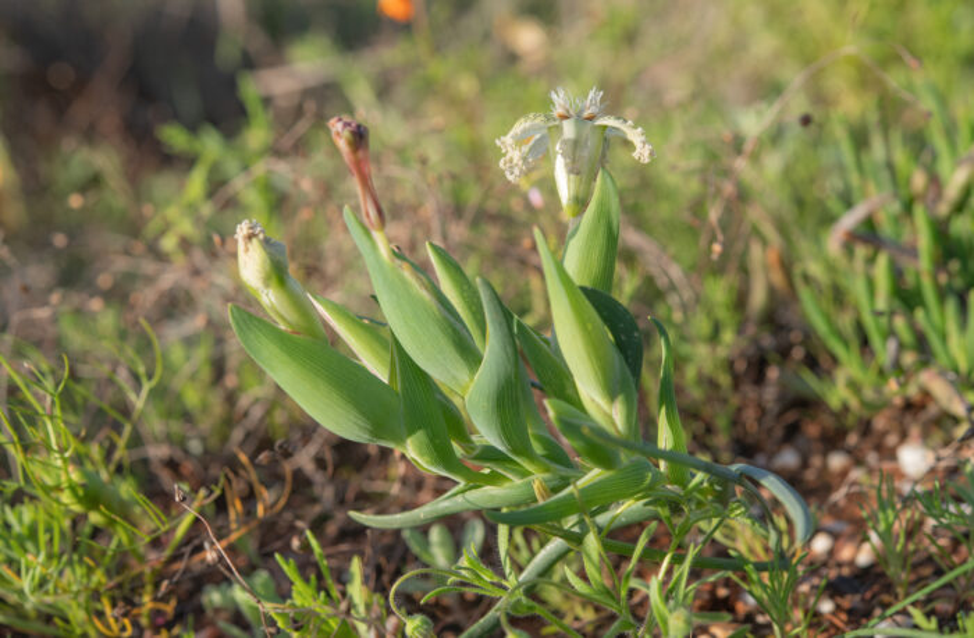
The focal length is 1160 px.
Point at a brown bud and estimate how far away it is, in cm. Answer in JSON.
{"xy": [358, 166], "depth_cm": 31.2}
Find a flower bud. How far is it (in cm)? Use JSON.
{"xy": [274, 280], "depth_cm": 32.9}
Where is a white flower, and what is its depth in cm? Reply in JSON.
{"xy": [569, 145], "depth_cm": 33.7}
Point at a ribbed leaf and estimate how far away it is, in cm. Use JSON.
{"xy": [462, 503], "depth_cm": 32.8}
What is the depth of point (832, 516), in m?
0.450
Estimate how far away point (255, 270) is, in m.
0.327
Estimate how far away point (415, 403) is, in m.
0.321
